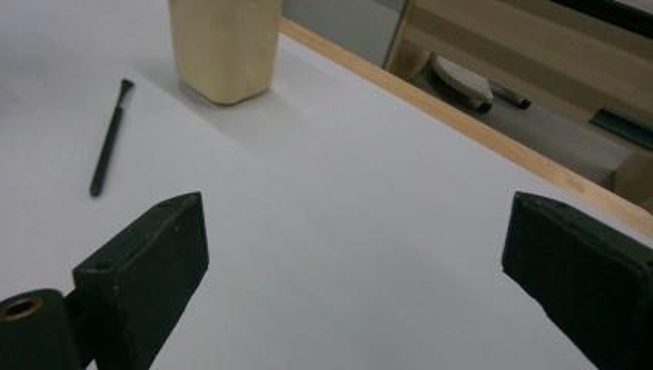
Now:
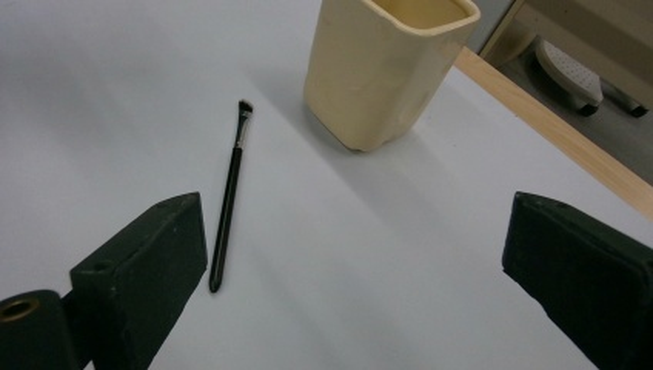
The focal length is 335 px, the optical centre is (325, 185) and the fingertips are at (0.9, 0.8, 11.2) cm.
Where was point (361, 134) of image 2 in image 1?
[221, 90]
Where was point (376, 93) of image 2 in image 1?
[216, 46]
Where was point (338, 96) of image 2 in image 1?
[195, 60]
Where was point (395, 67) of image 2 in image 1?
[221, 21]
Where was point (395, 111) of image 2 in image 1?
[238, 62]
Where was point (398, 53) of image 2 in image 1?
[218, 9]
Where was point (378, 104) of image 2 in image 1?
[221, 55]
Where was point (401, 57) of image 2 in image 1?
[222, 12]
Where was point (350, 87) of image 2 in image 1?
[200, 49]
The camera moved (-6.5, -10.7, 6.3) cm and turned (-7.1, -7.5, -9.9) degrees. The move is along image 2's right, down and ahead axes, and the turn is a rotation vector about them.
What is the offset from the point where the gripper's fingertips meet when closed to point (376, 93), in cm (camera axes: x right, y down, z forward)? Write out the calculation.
In image 1: (216, 46)
Lens distortion: small
Without the rotation = (216, 46) rotated by (7.1, 7.5, 9.9) degrees = (287, -14)
Disparity in y = -14 - 93 = -107 px
Pixels from centre = -14 - 185 = -199 px
Depth = (focal length * move down - pixels from centre * move ahead) / disparity = (335 * (-10.7) - (-199) * 6.3) / (-107) = (-3584.5 - (-1253.7)) / (-107) = -2330.8 / (-107) = 21.8 cm
Right of the camera = (x - centre x) * depth / focal length = (376 - 325) * 21.8 / 335 = 3.3 cm
Down from the camera = (y - centre y) * depth / focal length = (93 - 185) * 21.8 / 335 = -6.0 cm
Offset = (right, down, depth) - fingertips = (3.3, -6.0, 21.8) - (0.9, 0.8, 11.2) = (2.4, -6.8, 10.6) cm
Between the fingers? no
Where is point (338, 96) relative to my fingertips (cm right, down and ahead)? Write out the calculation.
In image 1: (195, 60)
Lens distortion: small
Without the rotation = (195, 60) rotated by (7.1, 7.5, 9.9) degrees = (264, -2)
Disparity in y = -2 - 96 = -98 px
Pixels from centre = -2 - 185 = -187 px
Depth = (focal length * move down - pixels from centre * move ahead) / disparity = (335 * (-10.7) - (-187) * 6.3) / (-98) = (-3584.5 - (-1178.1)) / (-98) = -2406.4 / (-98) = 24.6 cm
Right of the camera = (x - centre x) * depth / focal length = (338 - 325) * 24.6 / 335 = 1.0 cm
Down from the camera = (y - centre y) * depth / focal length = (96 - 185) * 24.6 / 335 = -6.5 cm
Offset = (right, down, depth) - fingertips = (1.0, -6.5, 24.6) - (0.9, 0.8, 11.2) = (0.1, -7.3, 13.4) cm
Between the fingers? no
